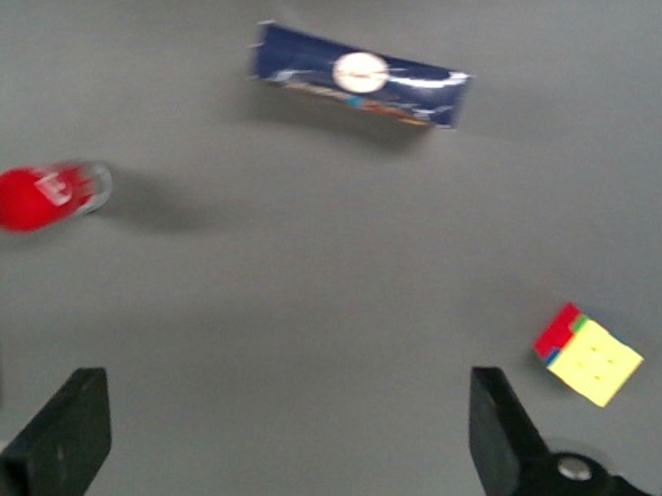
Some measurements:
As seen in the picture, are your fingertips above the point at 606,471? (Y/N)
Y.
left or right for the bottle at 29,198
The bottle at 29,198? left.
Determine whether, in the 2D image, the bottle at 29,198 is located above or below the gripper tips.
In the 2D image, the bottle at 29,198 is above the gripper tips.
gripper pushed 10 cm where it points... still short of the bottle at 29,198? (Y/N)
Y
